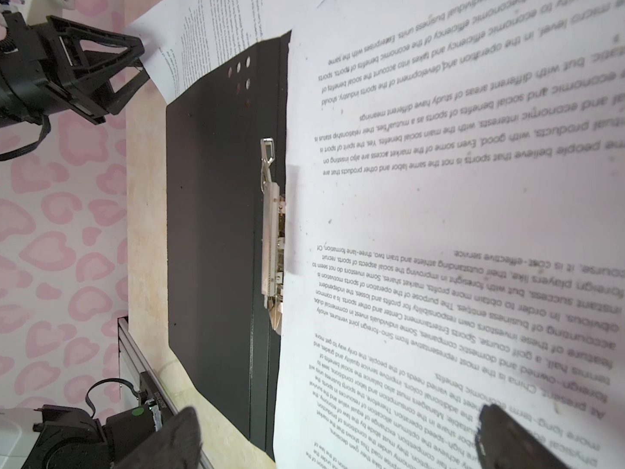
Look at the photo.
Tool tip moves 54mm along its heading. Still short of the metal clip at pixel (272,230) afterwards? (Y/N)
Y

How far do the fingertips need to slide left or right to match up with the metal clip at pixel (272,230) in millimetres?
Left: 40mm

